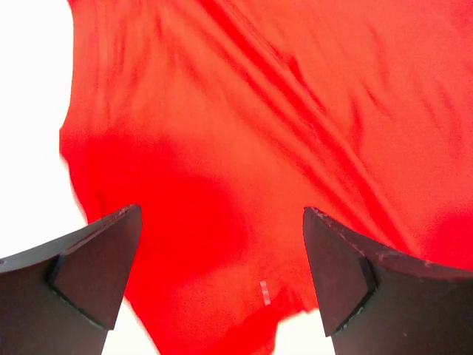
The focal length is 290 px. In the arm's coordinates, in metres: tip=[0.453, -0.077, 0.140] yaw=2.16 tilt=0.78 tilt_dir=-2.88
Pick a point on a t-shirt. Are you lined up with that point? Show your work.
T-shirt: pixel (259, 111)
Where the gripper would land if it went straight down: (186, 180)
Gap right in the image ≈ 0.068 m
Gap up in the image ≈ 0.060 m
Image right, in the arm's axes = (cos(yaw), sin(yaw)) = (cos(2.16), sin(2.16)) = (-0.556, 0.831)
Image up, in the arm's axes = (-sin(yaw), cos(yaw)) = (-0.831, -0.556)
Move = gap right × image right + gap up × image up = 0.068 × (-0.556, 0.831) + 0.060 × (-0.831, -0.556) = (-0.088, 0.023) m
Goal = tip + move = (0.453, -0.077) + (-0.088, 0.023) = (0.365, -0.054) m
Length of the move = √((-0.088)² + 0.023²) = 0.091 m
Lined up (within 0.02 m)? 0.091 ≥ 0.02, so no
